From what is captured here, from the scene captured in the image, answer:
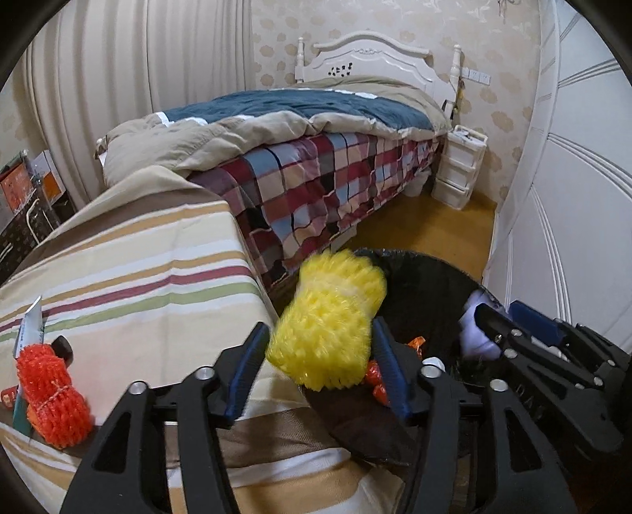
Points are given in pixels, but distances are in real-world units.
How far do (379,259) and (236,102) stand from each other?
1182 mm

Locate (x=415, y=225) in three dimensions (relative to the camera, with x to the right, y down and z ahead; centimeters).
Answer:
(58.5, -23.9, 135.0)

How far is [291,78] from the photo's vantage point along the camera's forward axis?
1.97 m

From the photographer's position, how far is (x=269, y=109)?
476 millimetres

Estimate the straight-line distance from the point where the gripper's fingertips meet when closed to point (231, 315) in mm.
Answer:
67

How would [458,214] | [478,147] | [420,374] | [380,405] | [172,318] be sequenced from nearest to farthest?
[420,374] → [172,318] → [380,405] → [478,147] → [458,214]

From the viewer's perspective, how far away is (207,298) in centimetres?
16.9

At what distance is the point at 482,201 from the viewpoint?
1.64 metres

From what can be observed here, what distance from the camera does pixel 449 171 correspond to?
1.42 metres

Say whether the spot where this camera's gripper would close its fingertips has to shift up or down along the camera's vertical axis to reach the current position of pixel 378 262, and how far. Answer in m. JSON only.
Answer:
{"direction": "up", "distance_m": 0.039}

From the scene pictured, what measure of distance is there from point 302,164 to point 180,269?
1.435 ft

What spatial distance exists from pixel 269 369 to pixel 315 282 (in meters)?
0.07

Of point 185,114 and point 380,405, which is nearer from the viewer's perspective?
point 380,405

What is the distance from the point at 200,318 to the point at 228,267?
52 millimetres

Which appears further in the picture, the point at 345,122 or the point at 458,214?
the point at 458,214

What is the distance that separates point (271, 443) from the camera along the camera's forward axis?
100mm

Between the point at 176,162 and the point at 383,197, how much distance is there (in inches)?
34.27

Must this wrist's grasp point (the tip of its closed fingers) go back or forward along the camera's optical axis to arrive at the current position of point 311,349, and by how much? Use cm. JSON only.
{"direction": "back", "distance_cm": 4.5}

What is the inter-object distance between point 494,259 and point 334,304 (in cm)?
119.7

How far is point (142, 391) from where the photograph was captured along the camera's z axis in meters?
0.06

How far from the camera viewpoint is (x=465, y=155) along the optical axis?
1.27 m

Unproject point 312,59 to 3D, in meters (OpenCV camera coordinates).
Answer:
(-0.051, -2.039, 1.757)

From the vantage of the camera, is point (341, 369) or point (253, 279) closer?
point (341, 369)

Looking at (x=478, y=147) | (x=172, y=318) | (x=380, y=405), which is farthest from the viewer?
(x=478, y=147)

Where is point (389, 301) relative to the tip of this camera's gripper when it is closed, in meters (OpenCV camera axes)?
(0.103, 0.016, 0.203)

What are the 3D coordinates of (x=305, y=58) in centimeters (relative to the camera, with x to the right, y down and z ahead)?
(-12.1, -209.8, 178.7)

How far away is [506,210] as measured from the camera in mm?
1284
